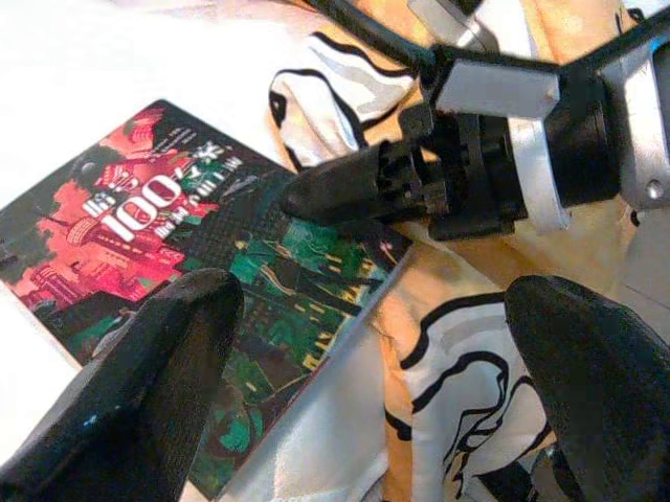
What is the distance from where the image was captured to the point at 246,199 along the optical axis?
0.238m

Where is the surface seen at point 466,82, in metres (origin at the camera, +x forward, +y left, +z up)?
(0.106, -0.032, 0.042)

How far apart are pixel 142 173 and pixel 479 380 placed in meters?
0.224

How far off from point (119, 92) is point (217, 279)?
10.98 inches

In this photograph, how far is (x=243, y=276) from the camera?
214mm

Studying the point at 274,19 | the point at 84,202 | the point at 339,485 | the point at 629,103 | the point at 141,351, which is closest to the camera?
the point at 141,351

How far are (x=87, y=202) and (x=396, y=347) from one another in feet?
0.630

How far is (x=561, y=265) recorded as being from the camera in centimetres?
24.0

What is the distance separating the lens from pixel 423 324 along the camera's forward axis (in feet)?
0.667

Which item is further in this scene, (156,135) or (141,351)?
(156,135)

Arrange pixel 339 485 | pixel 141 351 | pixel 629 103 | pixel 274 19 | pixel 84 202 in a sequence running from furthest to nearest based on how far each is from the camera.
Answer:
1. pixel 274 19
2. pixel 84 202
3. pixel 339 485
4. pixel 629 103
5. pixel 141 351

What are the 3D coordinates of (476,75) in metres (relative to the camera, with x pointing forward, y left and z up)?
(0.105, -0.035, 0.044)

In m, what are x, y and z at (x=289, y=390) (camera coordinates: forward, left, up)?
(0.192, 0.023, -0.065)

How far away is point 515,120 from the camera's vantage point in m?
0.135

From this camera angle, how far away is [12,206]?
0.239 metres

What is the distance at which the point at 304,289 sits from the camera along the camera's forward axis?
212 mm

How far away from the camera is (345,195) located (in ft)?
0.637

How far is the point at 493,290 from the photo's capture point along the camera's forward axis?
0.216 m

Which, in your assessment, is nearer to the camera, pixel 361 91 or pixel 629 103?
pixel 629 103

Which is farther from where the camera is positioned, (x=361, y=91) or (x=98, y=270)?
(x=361, y=91)

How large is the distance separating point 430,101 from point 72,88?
1.013 feet

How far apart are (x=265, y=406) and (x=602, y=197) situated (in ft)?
0.519
